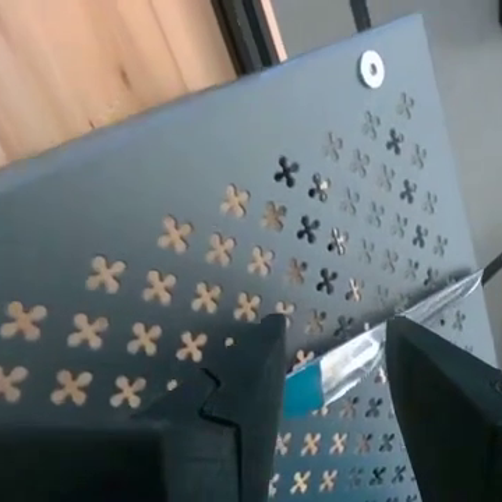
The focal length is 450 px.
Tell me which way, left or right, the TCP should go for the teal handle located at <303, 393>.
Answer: left
